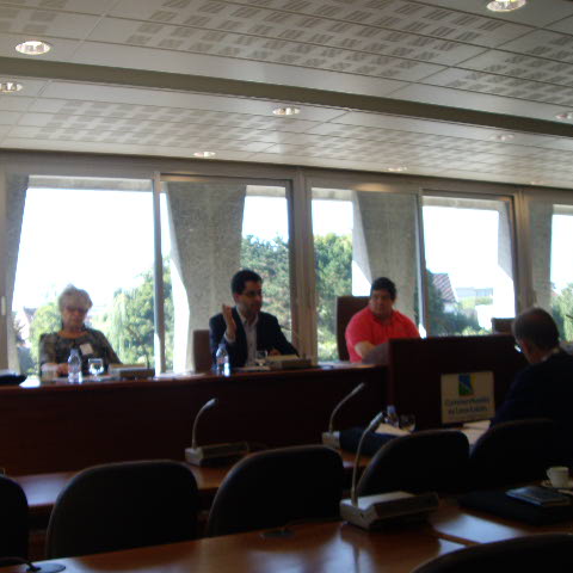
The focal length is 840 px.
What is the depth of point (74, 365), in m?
4.402
